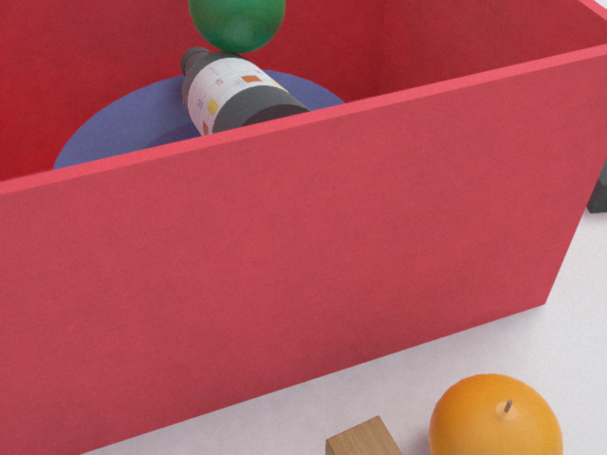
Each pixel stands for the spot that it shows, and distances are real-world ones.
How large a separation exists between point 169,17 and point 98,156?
137 millimetres

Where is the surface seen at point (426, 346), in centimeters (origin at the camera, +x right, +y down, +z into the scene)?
(8.8, 8.6, 45.8)

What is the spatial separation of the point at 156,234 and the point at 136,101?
0.271m

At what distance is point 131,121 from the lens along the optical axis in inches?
20.61

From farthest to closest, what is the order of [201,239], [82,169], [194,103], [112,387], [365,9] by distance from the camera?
[365,9]
[194,103]
[112,387]
[201,239]
[82,169]

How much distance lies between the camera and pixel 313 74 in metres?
0.624

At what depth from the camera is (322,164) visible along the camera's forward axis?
0.993 ft

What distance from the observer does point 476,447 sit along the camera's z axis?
1.119 ft

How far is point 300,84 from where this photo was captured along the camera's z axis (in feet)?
1.741

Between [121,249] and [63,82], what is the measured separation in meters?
0.305

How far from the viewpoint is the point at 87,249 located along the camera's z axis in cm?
29.0

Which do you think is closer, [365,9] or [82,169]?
[82,169]

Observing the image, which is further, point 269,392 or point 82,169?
point 269,392

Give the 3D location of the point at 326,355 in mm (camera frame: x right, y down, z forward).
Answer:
(16, 86, 426)

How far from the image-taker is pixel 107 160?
0.879 feet

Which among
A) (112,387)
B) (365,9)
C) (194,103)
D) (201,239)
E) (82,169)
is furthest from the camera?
(365,9)

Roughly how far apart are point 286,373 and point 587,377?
0.207 meters

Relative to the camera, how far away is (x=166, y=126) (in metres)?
0.527

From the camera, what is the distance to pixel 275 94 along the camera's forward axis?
0.353m

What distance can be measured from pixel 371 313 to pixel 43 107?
34.5 cm

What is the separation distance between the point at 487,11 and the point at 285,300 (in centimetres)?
24.7

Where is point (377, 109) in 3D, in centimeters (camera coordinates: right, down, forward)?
(3.4, -5.4, 29.0)
